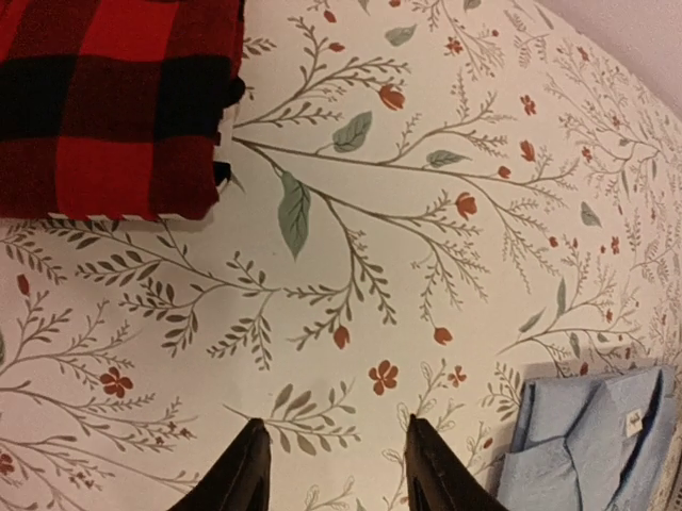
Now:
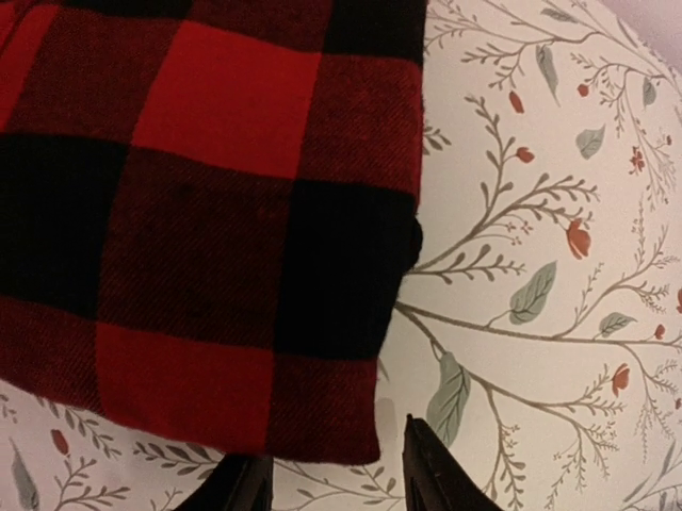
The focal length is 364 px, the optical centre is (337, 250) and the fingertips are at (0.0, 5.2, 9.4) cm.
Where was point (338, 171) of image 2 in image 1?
[184, 52]
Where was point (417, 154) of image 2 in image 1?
[232, 40]
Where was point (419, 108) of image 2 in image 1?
[235, 17]
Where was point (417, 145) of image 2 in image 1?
[233, 36]
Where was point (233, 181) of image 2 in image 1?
[131, 65]
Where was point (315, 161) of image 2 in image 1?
[173, 49]
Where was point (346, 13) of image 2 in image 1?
out of view
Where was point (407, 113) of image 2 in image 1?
[225, 20]
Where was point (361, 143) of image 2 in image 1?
[198, 37]
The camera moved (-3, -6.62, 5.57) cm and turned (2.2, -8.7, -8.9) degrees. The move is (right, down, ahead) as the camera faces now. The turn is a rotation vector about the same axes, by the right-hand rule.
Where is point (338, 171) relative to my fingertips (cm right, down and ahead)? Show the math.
In image 1: (184, 52)
Lens distortion: too large to triangulate
Estimated depth: about 8.1 cm
Right of the camera = (x - centre x) * depth / focal length = (338 - 337) * 8.1 / 364 = 0.0 cm
Down from the camera = (y - centre y) * depth / focal length = (171 - 250) * 8.1 / 364 = -1.8 cm
From the fingertips = (right, down, depth) - fingertips = (0.0, -1.8, 8.1) - (0.0, 5.2, 9.4) = (0.0, -7.0, -1.3) cm
If I closed now, would that point be between the fingertips? no
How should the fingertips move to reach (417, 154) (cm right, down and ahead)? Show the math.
In image 1: (232, 40)
Lens distortion: too large to triangulate
Estimated depth: about 8.7 cm
Right of the camera: about 2.0 cm
Down from the camera: about -2.4 cm
From the fingertips = (right, down, depth) - fingertips = (2.0, -2.4, 8.7) - (0.0, 5.2, 9.4) = (2.0, -7.6, -0.7) cm
If I closed now, would that point be between the fingertips? no
